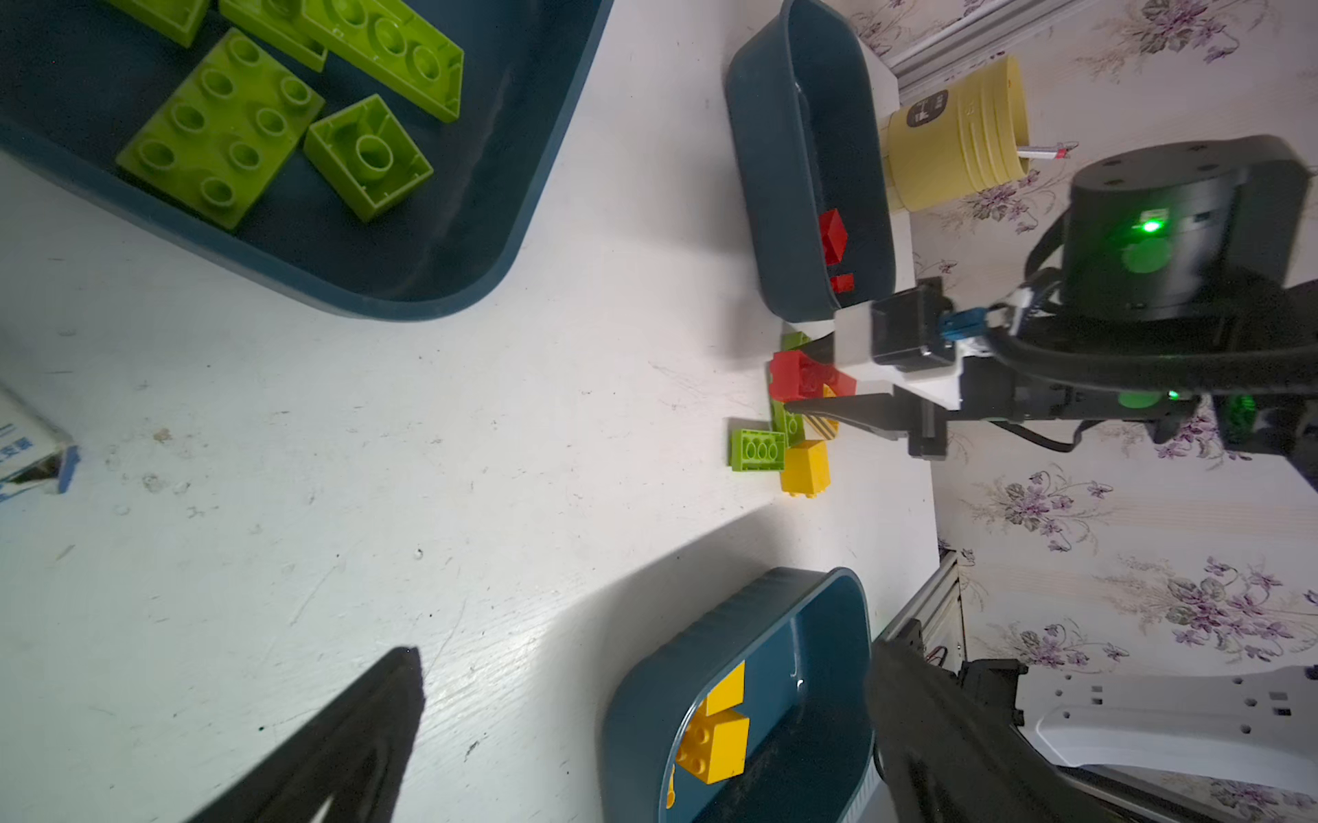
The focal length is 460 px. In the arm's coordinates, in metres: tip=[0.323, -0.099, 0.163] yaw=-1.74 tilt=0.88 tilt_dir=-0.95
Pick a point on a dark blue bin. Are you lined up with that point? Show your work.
Dark blue bin: pixel (491, 152)
Where the gripper would land if it went straight down: (420, 555)
Offset right in the image ≈ 0.020 m
Offset up in the image ≈ 0.187 m
Image right, in the arm's axes = (cos(yaw), sin(yaw)) = (cos(-1.74), sin(-1.74)) = (-0.168, -0.986)
Image up, in the arm's axes = (-sin(yaw), cos(yaw)) = (0.986, -0.168)
Move = offset right * image right + offset up * image up = 0.020 * (-0.168, -0.986) + 0.187 * (0.986, -0.168) = (0.181, -0.051) m
New position = tip + move = (0.323, -0.099) + (0.181, -0.051) = (0.504, -0.150) m
Distance to move = sqrt(0.181^2 + (-0.051)^2) = 0.188 m
Lined up (within 0.02 m)? 0.188 >= 0.02, so no
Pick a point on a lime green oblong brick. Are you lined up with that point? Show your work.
Lime green oblong brick: pixel (213, 147)
Where the gripper would land if it went straight down: (420, 555)
Offset right in the image ≈ -0.080 m
Offset up in the image ≈ 0.144 m
Image right, in the arm's axes = (cos(yaw), sin(yaw)) = (cos(-1.74), sin(-1.74)) = (-0.168, -0.986)
Image up, in the arm's axes = (-sin(yaw), cos(yaw)) = (0.986, -0.168)
Move = offset right * image right + offset up * image up = -0.080 * (-0.168, -0.986) + 0.144 * (0.986, -0.168) = (0.155, 0.055) m
New position = tip + move = (0.323, -0.099) + (0.155, 0.055) = (0.478, -0.044) m
Distance to move = sqrt(0.155^2 + 0.055^2) = 0.164 m
Lined up (within 0.02 m)? 0.164 >= 0.02, so no
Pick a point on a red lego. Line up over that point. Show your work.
Red lego: pixel (835, 230)
Where the gripper would land if it went straight down: (420, 555)
Offset right in the image ≈ 0.347 m
Offset up in the image ≈ 0.246 m
Image right, in the arm's axes = (cos(yaw), sin(yaw)) = (cos(-1.74), sin(-1.74)) = (-0.168, -0.986)
Image up, in the arm's axes = (-sin(yaw), cos(yaw)) = (0.986, -0.168)
Move = offset right * image right + offset up * image up = 0.347 * (-0.168, -0.986) + 0.246 * (0.986, -0.168) = (0.184, -0.383) m
New position = tip + move = (0.323, -0.099) + (0.184, -0.383) = (0.507, -0.482) m
Distance to move = sqrt(0.184^2 + (-0.383)^2) = 0.425 m
Lined up to begin with (within 0.02 m)? 0.425 >= 0.02, so no
